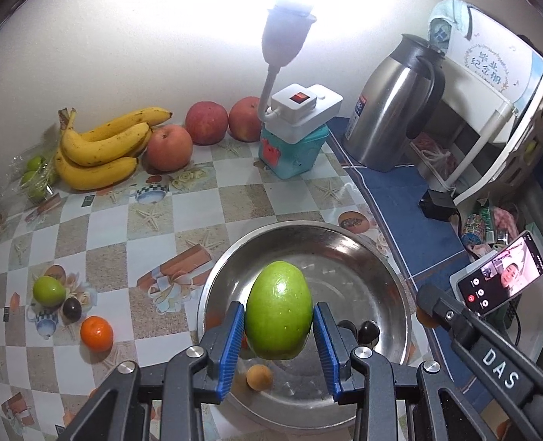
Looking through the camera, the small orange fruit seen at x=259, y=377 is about 181 mm away.
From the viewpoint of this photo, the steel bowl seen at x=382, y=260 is 260 mm away.
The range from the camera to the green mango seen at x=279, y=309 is 102 mm.
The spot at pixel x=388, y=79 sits 300 mm from the camera.
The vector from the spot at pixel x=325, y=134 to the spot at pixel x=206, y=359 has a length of 312 mm.
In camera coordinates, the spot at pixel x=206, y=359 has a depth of 69 mm.
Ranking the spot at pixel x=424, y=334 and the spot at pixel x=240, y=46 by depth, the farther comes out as the spot at pixel x=240, y=46.
